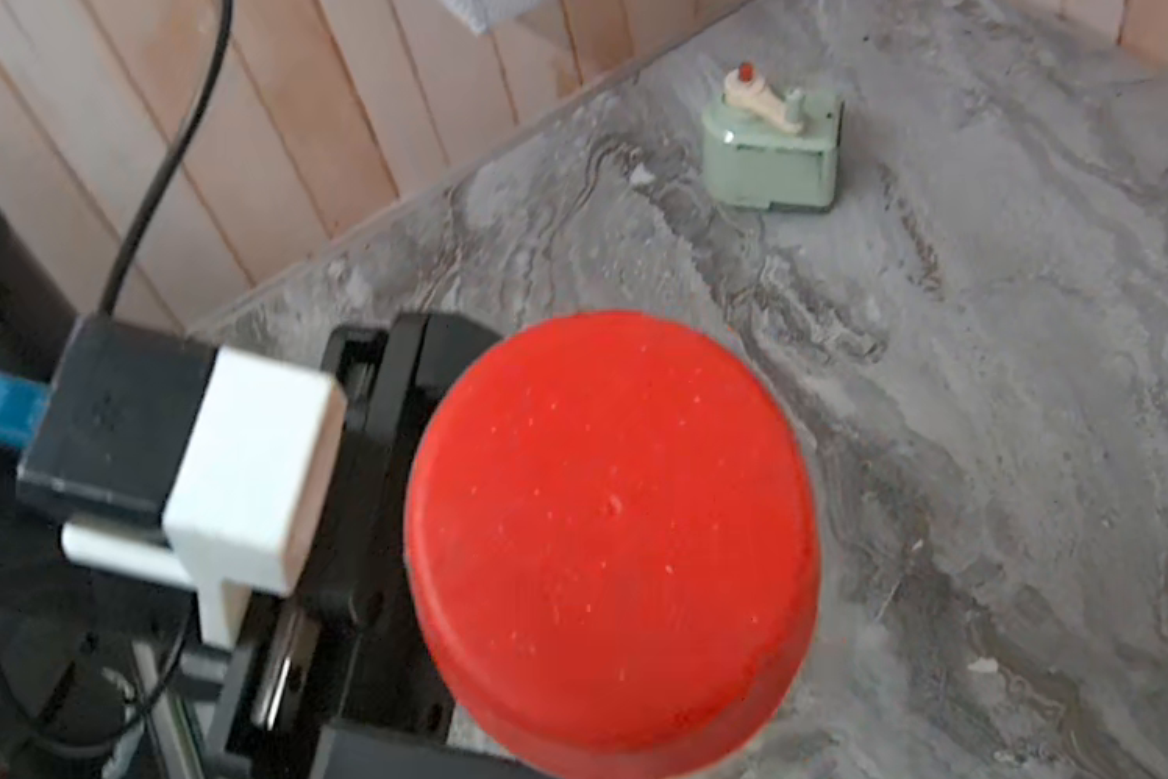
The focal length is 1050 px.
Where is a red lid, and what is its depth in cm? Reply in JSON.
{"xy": [612, 525], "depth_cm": 15.3}
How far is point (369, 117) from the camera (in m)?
0.830
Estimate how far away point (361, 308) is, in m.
0.734
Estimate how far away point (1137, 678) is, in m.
0.463
